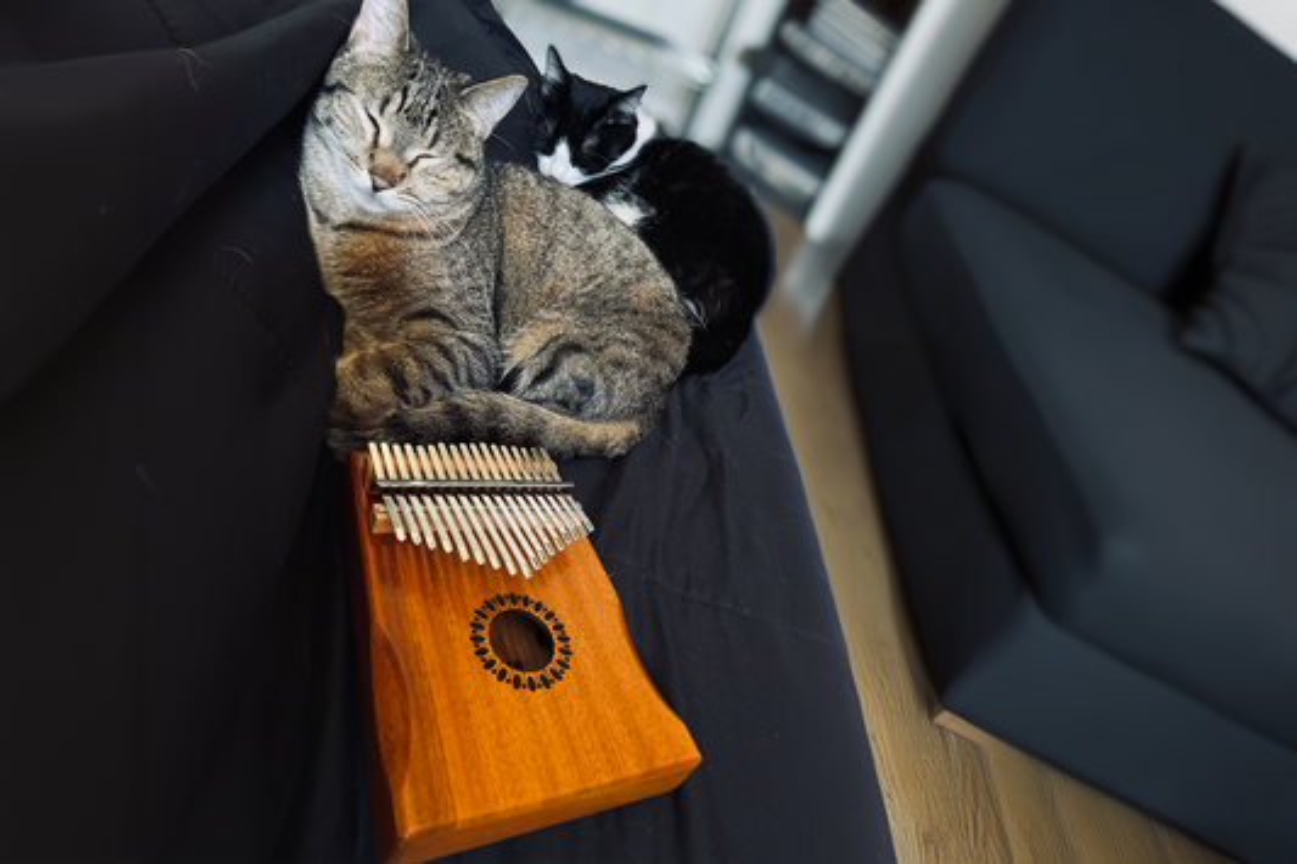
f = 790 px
**Question:** What distance is there between the metal tuning bar at (475, 502) and the sleeping cat at (663, 203)? Tell me briefly.
**Answer:** That's roughly 523 mm.

**Question:** What would a ruler say the metal tuning bar at (475, 502) is, lengthwise? Tell me briefly.
**Answer:** Estimated 115 mm.

**Question:** Compare the depth of the sleeping cat at (663, 203) and the metal tuning bar at (475, 502). Which is farther? Tell me briefly.
**Answer:** The sleeping cat is the farther one.

